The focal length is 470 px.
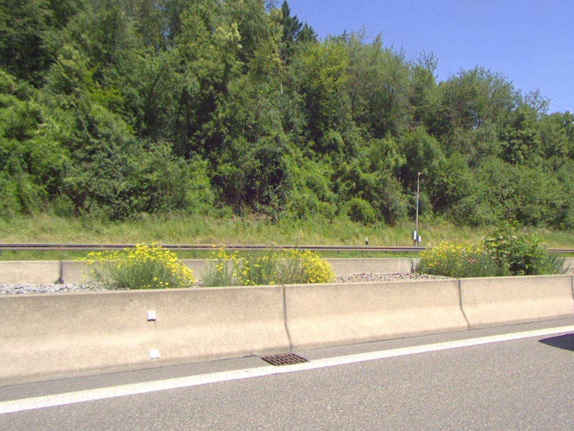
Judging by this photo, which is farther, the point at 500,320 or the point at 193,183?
the point at 193,183

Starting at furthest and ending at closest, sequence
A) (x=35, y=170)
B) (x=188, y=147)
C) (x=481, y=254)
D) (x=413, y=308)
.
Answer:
(x=188, y=147)
(x=35, y=170)
(x=481, y=254)
(x=413, y=308)

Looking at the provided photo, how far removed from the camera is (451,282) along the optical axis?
26.5ft

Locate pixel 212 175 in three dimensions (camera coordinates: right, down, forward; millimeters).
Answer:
(-6069, -3089, 38555)

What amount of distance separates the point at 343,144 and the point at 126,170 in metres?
25.6

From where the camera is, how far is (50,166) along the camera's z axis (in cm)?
3019

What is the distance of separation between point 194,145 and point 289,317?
34.2 metres

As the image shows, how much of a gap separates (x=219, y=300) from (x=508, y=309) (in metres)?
5.66

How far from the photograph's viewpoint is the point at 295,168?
139ft

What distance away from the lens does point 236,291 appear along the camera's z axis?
19.7 ft

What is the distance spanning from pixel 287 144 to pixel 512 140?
34108 millimetres

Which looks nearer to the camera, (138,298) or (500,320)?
(138,298)

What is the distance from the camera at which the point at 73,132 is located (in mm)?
31755

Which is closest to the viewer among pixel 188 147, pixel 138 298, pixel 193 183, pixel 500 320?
pixel 138 298

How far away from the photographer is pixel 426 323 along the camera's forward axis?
7457 mm

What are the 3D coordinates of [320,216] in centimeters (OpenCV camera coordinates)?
(275, 11, 3892)

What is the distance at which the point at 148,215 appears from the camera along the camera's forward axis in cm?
2905

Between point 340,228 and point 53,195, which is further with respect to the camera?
point 340,228

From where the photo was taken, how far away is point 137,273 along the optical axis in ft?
20.7

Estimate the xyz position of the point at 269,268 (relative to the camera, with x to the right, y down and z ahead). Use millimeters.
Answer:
(-281, 818, 7486)

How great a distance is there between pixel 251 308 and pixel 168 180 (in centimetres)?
2972

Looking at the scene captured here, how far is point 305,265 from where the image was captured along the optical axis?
6.97 m

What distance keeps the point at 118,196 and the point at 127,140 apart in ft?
12.3
